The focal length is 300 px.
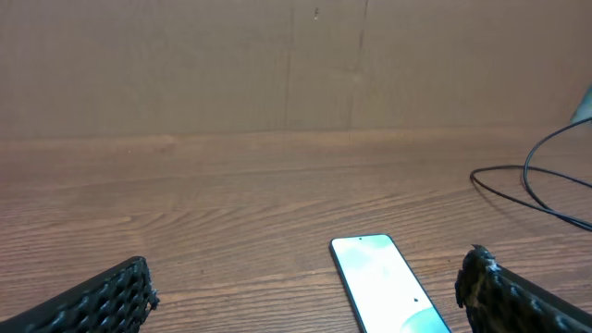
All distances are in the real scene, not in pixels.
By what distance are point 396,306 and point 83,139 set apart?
58.4 centimetres

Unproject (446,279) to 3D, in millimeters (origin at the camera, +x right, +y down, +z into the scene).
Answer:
(160, 120, 319)

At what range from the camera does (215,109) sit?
0.591m

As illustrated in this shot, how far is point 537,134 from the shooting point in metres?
0.739

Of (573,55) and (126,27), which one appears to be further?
(573,55)

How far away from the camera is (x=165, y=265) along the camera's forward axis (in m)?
0.310

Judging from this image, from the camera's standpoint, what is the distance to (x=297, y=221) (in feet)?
1.267

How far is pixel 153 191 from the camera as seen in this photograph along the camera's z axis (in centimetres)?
42.1

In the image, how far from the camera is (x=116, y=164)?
0.480 m

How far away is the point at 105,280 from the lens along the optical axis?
0.076 meters

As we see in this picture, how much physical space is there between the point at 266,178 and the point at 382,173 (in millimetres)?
197

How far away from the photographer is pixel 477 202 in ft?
1.489

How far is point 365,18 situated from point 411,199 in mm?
364

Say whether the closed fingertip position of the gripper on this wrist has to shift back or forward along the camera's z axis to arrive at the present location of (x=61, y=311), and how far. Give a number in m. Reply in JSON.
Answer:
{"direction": "back", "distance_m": 0.032}

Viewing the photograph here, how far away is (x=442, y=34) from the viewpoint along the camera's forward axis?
630 mm

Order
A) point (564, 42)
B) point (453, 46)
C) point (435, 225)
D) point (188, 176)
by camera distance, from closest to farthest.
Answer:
point (435, 225), point (188, 176), point (453, 46), point (564, 42)

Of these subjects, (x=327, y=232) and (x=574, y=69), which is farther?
(x=574, y=69)

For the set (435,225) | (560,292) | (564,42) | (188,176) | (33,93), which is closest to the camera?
(560,292)

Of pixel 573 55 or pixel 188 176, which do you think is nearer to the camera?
pixel 188 176

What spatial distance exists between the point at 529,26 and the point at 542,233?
0.520 metres

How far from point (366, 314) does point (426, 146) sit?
446mm

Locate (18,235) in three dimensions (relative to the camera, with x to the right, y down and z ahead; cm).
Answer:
(-31.0, 7.5, 33.1)

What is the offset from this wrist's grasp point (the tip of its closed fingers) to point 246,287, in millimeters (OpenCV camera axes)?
(-48, 84, 199)

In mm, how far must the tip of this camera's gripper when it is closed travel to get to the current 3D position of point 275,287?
219

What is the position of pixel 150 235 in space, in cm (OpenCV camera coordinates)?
(-17.0, 7.8, 34.6)

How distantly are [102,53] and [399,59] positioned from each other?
561 millimetres

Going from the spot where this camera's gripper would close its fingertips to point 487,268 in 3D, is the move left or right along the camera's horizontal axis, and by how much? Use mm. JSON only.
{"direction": "right", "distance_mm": 51}
